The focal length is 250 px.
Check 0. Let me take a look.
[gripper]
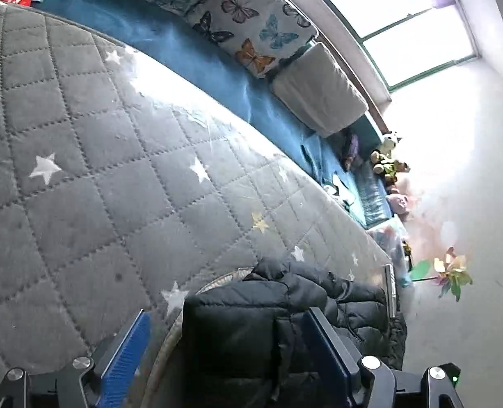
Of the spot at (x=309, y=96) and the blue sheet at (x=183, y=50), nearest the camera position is the blue sheet at (x=183, y=50).
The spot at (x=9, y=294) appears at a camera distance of 0.07 m.
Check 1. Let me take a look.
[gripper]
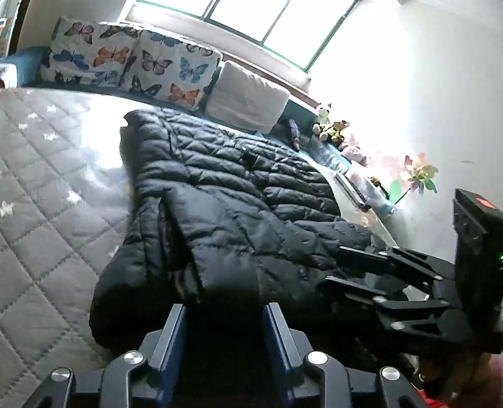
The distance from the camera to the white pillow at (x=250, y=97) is 1.83 m.
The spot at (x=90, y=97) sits 0.46 m from the camera.
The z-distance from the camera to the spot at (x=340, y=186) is 0.84 m.
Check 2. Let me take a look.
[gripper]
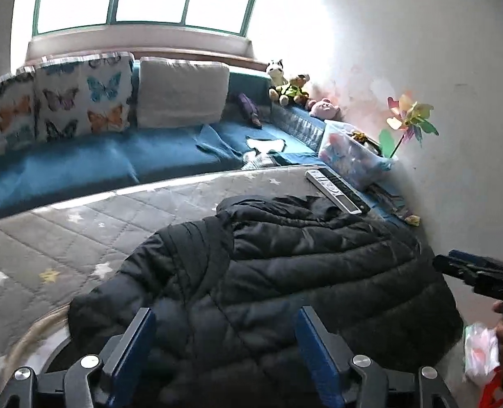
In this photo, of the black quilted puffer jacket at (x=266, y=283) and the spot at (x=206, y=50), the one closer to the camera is the black quilted puffer jacket at (x=266, y=283).
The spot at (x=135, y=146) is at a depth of 1.28 m.
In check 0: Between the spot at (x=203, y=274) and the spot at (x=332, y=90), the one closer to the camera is the spot at (x=203, y=274).
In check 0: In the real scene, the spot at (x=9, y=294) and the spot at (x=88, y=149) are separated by 0.10 m, point to point.
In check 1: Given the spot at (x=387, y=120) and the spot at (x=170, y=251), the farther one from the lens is the spot at (x=387, y=120).
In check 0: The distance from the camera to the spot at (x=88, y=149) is 0.14 m.
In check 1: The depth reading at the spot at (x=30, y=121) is 0.30 m.
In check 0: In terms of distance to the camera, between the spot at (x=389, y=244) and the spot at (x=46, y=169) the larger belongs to the spot at (x=389, y=244).
